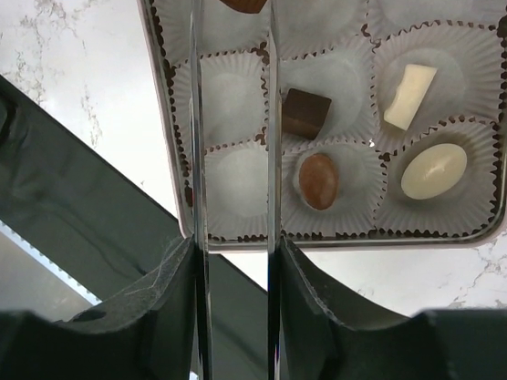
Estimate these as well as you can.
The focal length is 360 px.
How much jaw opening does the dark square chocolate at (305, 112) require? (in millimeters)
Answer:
26 millimeters
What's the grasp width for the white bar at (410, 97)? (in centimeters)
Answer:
1.5 centimeters
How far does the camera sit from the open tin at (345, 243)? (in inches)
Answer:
8.4 inches
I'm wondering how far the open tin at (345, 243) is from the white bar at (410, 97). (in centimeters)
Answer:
9.1 centimeters
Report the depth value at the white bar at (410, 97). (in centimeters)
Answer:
19.8 centimeters
